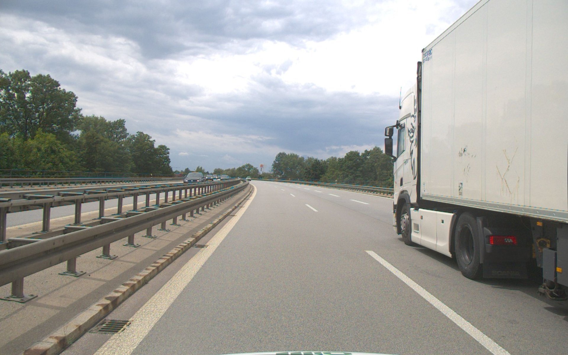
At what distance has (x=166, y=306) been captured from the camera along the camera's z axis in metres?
5.65

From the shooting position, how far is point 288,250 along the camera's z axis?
10.0 meters

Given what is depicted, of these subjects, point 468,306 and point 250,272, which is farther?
point 250,272

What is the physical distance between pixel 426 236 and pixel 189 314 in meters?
6.06

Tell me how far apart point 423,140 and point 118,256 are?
6479mm

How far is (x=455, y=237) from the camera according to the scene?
323 inches

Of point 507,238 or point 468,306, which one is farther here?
point 507,238

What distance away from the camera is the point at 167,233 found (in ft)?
36.8

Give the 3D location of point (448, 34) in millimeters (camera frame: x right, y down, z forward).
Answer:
(2832, -2355, 8443)

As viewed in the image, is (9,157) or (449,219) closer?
(449,219)

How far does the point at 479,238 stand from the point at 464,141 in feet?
4.91

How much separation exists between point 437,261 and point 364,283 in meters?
2.75

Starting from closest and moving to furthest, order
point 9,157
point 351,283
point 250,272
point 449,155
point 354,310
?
point 354,310
point 351,283
point 250,272
point 449,155
point 9,157

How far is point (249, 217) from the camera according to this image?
18.1 m

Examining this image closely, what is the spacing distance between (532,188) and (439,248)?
353 centimetres

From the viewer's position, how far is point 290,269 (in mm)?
7926

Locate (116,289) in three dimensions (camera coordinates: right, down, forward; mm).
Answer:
(-2154, 1368, 5968)

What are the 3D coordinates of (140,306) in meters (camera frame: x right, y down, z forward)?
(-1.76, 1.49, 5.69)

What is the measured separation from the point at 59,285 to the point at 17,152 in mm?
49515

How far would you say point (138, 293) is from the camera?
621 centimetres

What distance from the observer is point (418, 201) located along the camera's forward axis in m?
10.6

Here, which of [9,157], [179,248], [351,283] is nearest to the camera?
[351,283]

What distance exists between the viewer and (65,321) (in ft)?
15.2
